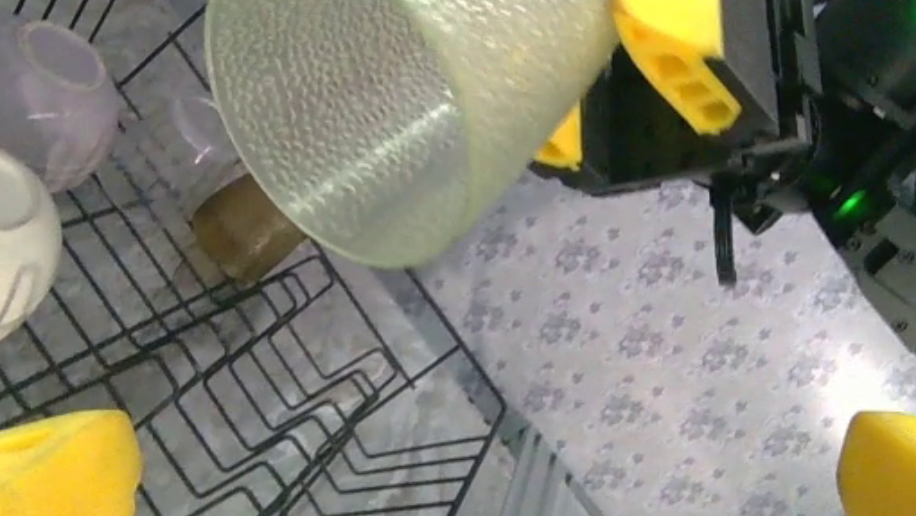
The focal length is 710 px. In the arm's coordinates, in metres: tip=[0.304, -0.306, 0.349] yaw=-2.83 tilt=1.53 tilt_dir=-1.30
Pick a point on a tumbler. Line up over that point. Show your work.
Tumbler: at (406, 78)
Spot straight below the gripper: below the picture
Offset right in the picture: about -0.022 m
Offset up in the picture: about 0.115 m
Picture right, in the arm's axes = (cos(yaw), sin(yaw)) = (cos(-2.83), sin(-2.83)) = (-0.952, -0.307)
Picture up, in the arm's axes = (-sin(yaw), cos(yaw)) = (0.307, -0.952)
Move = offset right * picture right + offset up * picture up = -0.022 * (-0.952, -0.307) + 0.115 * (0.307, -0.952) = (0.056, -0.103) m
New position = tip + move = (0.304, -0.306) + (0.056, -0.103) = (0.360, -0.409) m
Length of the move = sqrt(0.056^2 + (-0.103)^2) = 0.117 m
Lined up to begin with (within 0.02 m)? 0.117 >= 0.02, so no
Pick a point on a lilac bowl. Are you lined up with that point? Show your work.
Lilac bowl: at (11, 97)
Spot straight below the gripper: below the picture
Offset right in the picture: about -0.126 m
Offset up in the picture: about 0.294 m
Picture right, in the arm's axes = (cos(yaw), sin(yaw)) = (cos(-2.83), sin(-2.83)) = (-0.952, -0.307)
Picture up, in the arm's axes = (-sin(yaw), cos(yaw)) = (0.307, -0.952)
Move = offset right * picture right + offset up * picture up = -0.126 * (-0.952, -0.307) + 0.294 * (0.307, -0.952) = (0.210, -0.241) m
New position = tip + move = (0.304, -0.306) + (0.210, -0.241) = (0.514, -0.547) m
Length of the move = sqrt(0.210^2 + (-0.241)^2) = 0.320 m
Lined up (within 0.02 m)? 0.320 >= 0.02, so no
